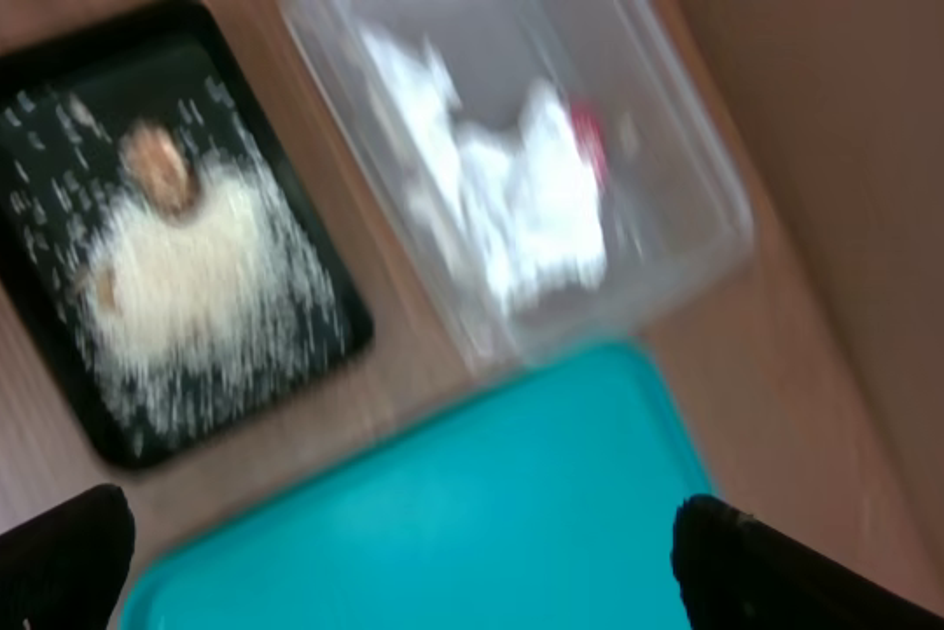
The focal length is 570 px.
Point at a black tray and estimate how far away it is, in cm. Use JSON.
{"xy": [145, 67], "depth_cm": 39.3}
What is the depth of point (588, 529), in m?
0.43
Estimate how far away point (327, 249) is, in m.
0.40
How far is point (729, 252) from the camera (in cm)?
48.1
